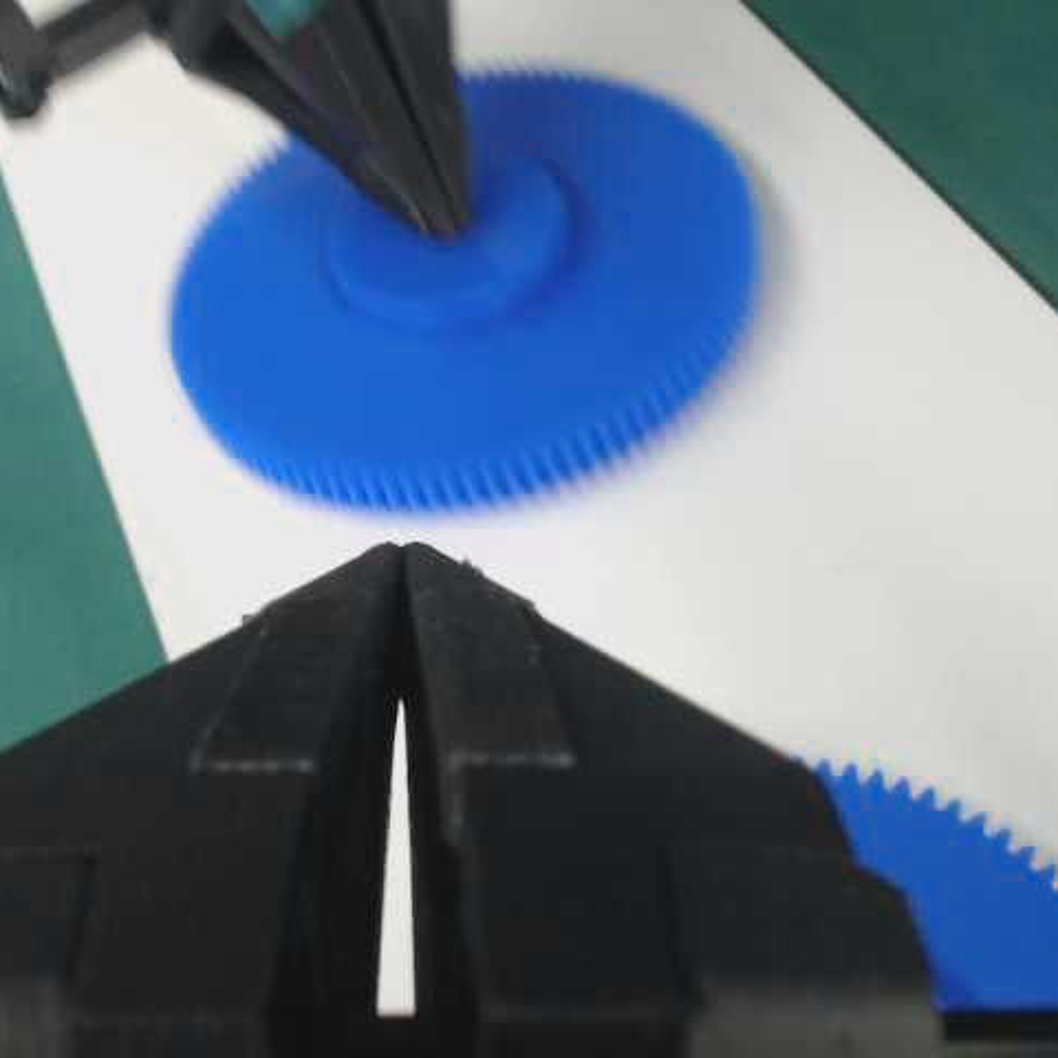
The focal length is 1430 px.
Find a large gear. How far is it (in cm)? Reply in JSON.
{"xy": [598, 333], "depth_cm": 33.6}
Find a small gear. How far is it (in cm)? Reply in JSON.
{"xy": [984, 893], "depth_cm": 25.7}
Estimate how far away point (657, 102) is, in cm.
37.1
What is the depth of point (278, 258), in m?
0.371
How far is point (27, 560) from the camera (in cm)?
35.0
